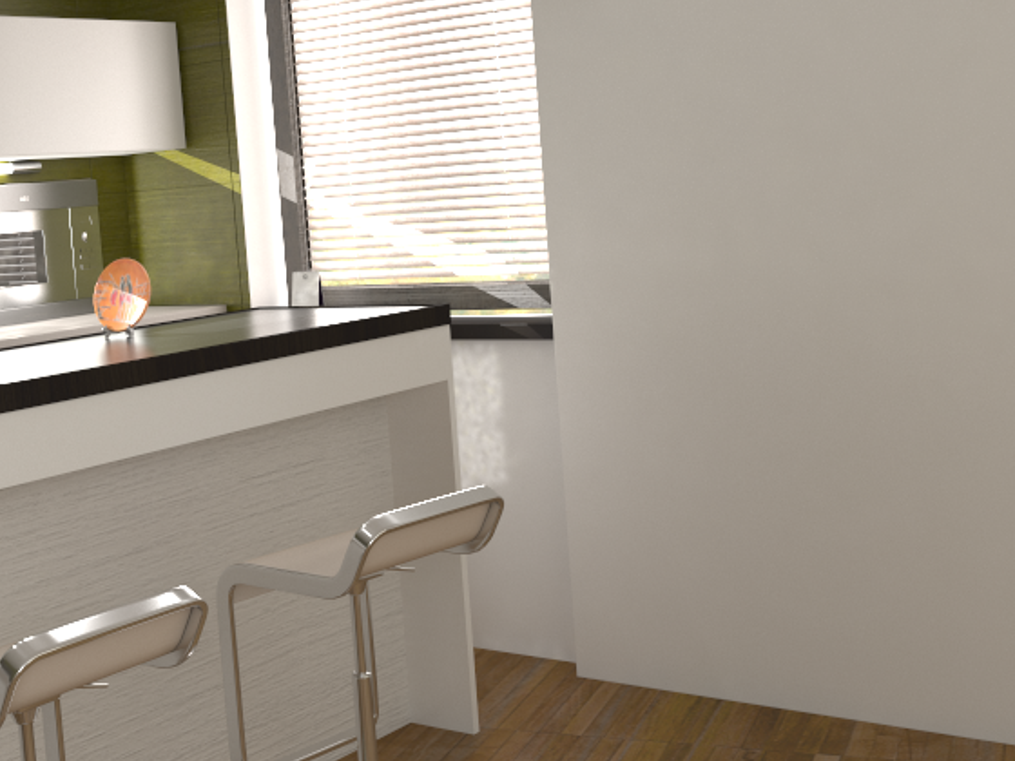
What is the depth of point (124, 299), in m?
3.935
